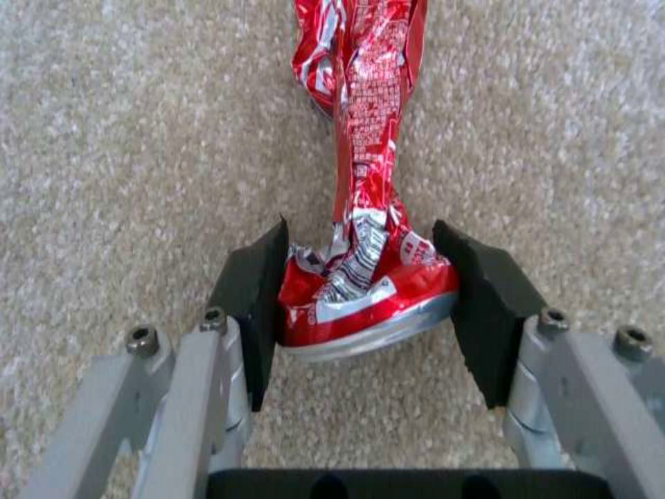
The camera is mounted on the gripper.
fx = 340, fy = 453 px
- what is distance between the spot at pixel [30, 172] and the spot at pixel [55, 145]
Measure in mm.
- approximately 16 mm
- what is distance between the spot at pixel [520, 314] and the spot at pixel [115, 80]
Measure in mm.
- approximately 196 mm
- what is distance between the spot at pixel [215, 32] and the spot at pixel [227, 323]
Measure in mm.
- approximately 133 mm
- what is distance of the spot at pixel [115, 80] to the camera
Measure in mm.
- approximately 170 mm
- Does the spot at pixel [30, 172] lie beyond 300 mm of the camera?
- no
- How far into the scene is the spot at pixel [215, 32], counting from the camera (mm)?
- approximately 170 mm
